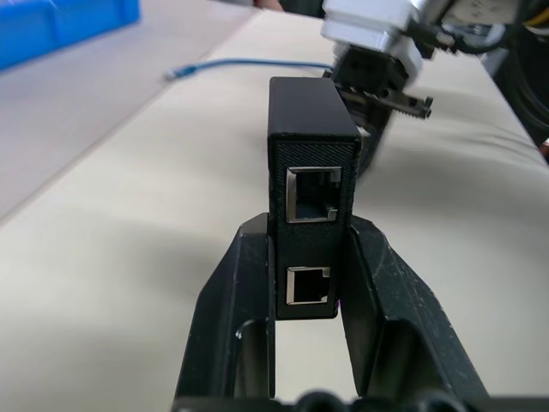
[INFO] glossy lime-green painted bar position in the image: not in the image
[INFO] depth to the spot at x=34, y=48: 35.0 centimetres
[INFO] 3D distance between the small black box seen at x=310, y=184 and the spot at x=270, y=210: 1.1 centimetres
